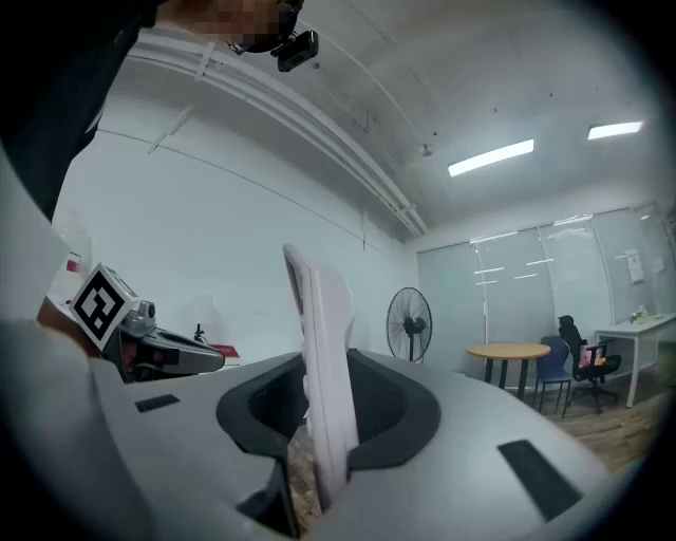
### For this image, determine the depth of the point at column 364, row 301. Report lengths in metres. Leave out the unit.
1.971

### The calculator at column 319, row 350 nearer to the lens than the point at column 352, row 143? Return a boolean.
True

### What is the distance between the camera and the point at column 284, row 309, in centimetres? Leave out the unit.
125.3

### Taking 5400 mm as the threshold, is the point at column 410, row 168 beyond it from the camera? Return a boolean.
False

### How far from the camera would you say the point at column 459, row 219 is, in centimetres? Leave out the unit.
235.0

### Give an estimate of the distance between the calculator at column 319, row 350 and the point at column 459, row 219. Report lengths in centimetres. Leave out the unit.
327.6

